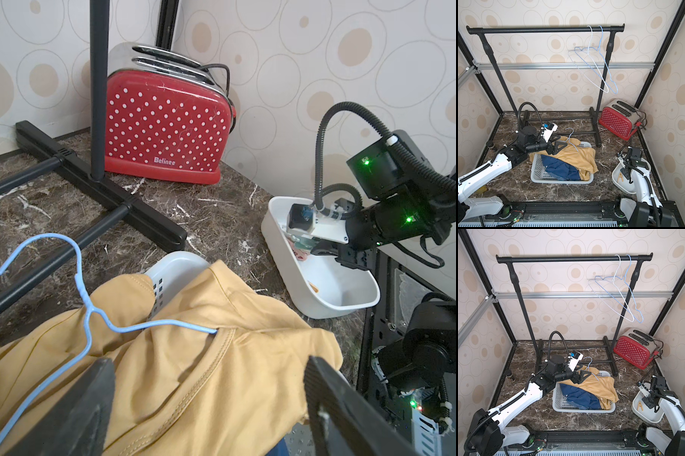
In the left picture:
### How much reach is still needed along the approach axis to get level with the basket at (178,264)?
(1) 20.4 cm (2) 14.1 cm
(1)

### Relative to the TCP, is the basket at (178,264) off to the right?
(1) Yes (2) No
(2)

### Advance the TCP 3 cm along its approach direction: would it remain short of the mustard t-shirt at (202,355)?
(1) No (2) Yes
(2)

